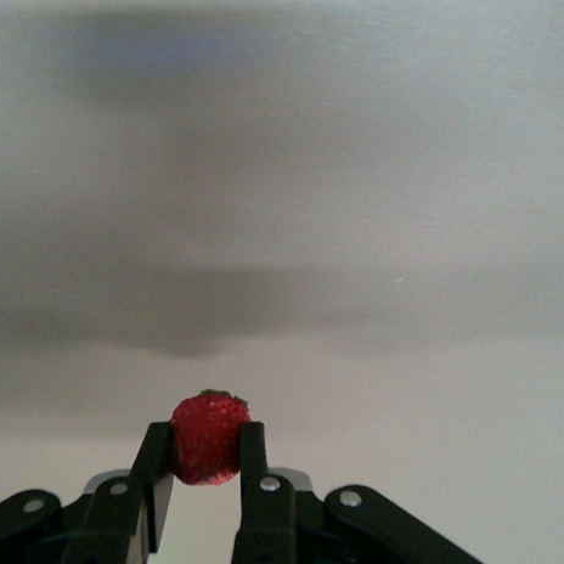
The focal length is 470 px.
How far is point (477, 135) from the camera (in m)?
0.18
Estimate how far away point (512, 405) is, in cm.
25.2
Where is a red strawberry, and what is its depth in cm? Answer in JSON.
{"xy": [206, 421], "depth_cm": 15.3}
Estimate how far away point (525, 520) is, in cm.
30.0
